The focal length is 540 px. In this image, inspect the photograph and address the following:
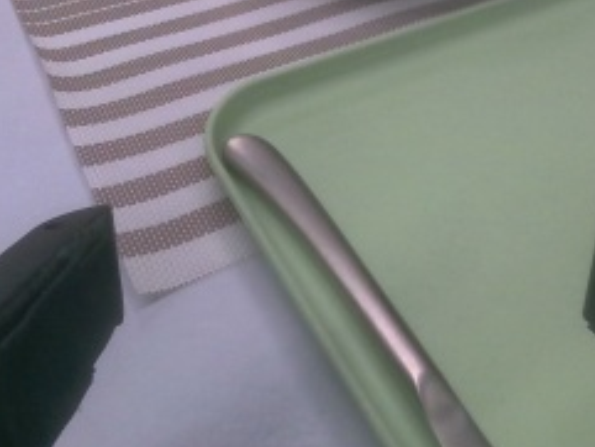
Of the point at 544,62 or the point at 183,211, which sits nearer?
the point at 183,211

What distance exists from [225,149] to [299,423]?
0.321 feet

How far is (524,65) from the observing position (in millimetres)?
239

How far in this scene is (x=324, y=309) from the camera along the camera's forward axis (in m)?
0.167

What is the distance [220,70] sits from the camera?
233mm

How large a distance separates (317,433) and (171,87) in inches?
5.90

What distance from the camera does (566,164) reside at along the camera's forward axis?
20.5cm

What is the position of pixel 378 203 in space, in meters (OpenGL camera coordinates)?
(0.029, 0.007, -0.190)

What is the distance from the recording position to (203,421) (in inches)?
5.86

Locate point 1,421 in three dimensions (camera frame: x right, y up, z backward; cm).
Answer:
(-3.4, -2.2, -6.2)

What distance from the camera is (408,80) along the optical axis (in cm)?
22.9

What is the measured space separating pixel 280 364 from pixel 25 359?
100 millimetres

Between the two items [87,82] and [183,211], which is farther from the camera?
[87,82]

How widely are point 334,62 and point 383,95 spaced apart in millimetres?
25

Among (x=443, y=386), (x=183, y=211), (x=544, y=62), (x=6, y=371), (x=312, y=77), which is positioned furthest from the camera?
(x=544, y=62)

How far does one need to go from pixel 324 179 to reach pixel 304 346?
0.207ft

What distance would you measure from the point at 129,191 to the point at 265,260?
5.6 cm

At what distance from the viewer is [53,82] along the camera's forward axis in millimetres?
223

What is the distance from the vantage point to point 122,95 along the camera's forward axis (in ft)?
0.724

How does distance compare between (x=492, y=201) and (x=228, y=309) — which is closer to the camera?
(x=228, y=309)

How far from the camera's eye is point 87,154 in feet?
0.659

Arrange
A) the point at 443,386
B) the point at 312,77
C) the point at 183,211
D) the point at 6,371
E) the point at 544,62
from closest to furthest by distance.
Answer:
the point at 6,371 → the point at 443,386 → the point at 183,211 → the point at 312,77 → the point at 544,62

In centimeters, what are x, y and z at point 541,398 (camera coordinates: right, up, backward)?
(7.0, -5.0, -15.5)
